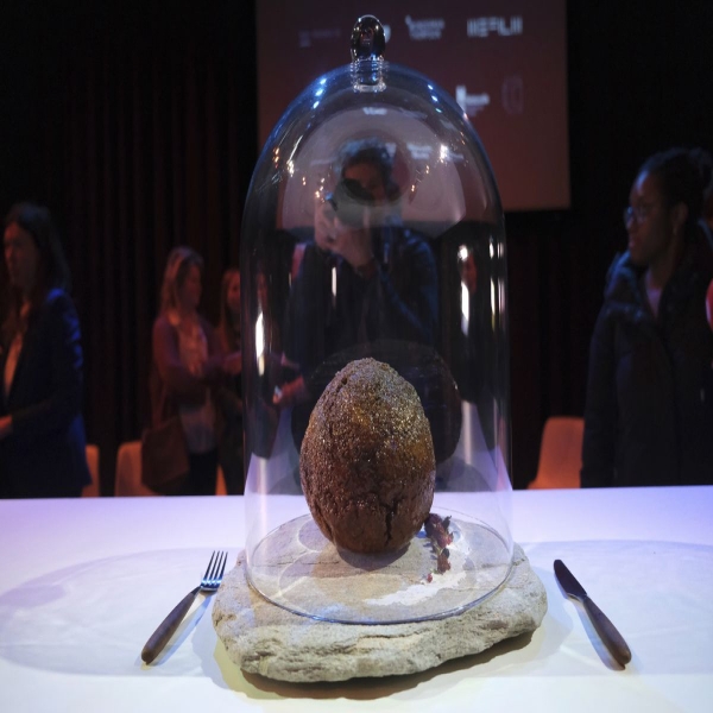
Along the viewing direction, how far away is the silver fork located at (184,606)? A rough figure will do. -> 33 inches
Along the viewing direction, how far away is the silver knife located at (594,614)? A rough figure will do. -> 32 inches
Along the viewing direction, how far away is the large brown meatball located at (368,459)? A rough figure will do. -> 34 inches
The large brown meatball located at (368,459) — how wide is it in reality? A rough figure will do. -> 4 inches
